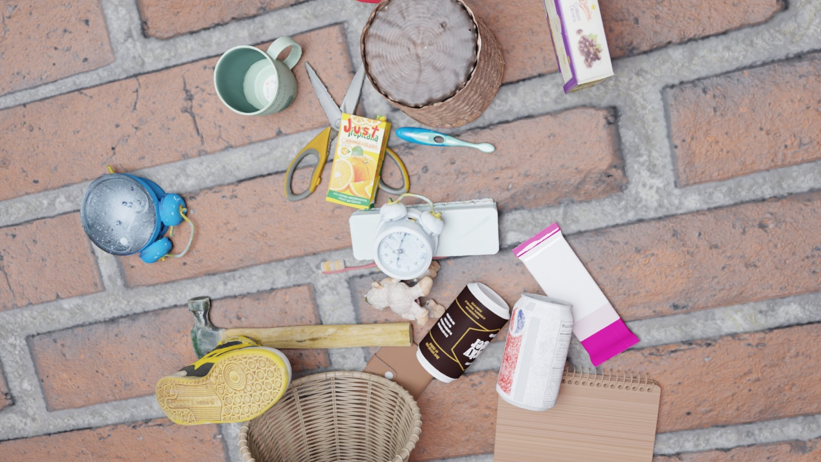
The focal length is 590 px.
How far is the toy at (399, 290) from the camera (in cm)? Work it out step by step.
Opposite edges: (364, 297), (437, 271)
True span ≈ 10.6 cm
Apparent span = √((437 − 364)² + (297 − 271)²) = 77 px
Distance = focal length × true span / apparent span = 590 × 10.6 / 77 = 81.2 cm
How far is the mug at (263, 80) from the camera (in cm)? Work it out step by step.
Opposite edges: (213, 78), (296, 79)
True span ≈ 10.7 cm
Apparent span = √((296 − 213)² + (79 − 78)²) = 83 px
Distance = focal length × true span / apparent span = 590 × 10.7 / 83 = 76.1 cm
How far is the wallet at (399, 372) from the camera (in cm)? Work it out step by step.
Opposite edges: (378, 349), (432, 379)
True span ≈ 8.9 cm
Apparent span = √((432 − 378)² + (379 − 349)²) = 62 px
Distance = focal length × true span / apparent span = 590 × 8.9 / 62 = 84.7 cm
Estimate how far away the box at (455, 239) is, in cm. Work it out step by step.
Opposite edges: (350, 238), (499, 224)
True span ≈ 20.0 cm
Apparent span = √((499 − 350)² + (238 − 224)²) = 150 px
Distance = focal length × true span / apparent span = 590 × 20.0 / 150 = 78.7 cm
